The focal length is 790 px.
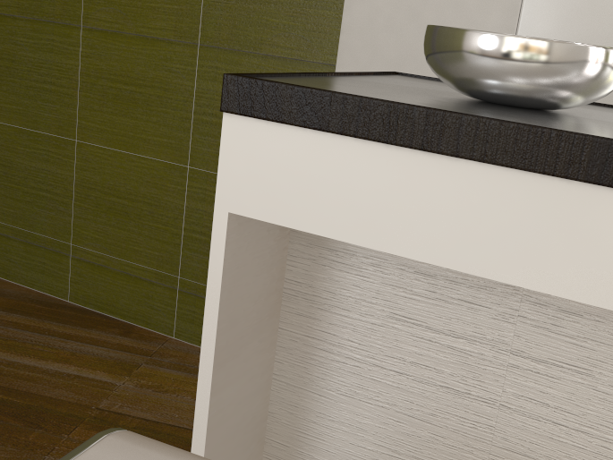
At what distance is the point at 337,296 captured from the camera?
52.1 inches

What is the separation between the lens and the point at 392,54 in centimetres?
239

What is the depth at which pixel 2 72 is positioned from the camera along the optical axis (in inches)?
123

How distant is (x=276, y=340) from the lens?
139cm

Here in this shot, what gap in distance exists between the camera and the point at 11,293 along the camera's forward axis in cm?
321

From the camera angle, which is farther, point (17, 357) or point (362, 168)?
point (17, 357)

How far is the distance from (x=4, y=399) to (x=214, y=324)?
148cm

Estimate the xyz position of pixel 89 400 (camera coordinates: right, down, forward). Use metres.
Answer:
(-0.67, 0.53, 2.46)

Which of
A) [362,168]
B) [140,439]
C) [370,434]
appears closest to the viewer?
[140,439]

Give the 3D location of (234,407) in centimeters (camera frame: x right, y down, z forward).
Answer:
(-12, 29, 131)

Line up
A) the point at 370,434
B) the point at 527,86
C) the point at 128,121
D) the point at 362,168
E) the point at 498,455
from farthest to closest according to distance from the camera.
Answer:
the point at 128,121, the point at 370,434, the point at 498,455, the point at 527,86, the point at 362,168

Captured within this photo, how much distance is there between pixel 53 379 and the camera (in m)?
2.56

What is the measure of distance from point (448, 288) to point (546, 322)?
0.15 meters

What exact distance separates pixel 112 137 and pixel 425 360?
198cm

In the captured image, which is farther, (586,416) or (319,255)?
(319,255)

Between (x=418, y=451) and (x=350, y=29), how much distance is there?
59.1 inches

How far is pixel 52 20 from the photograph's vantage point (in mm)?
2973

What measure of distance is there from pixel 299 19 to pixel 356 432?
154cm

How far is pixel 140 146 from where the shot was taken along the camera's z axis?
2890mm

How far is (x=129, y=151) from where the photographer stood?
9.57 ft

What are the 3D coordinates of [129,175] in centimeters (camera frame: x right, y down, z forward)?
(-66, -20, 294)

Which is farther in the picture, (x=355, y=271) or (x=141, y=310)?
(x=141, y=310)

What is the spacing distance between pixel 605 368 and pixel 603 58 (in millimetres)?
441
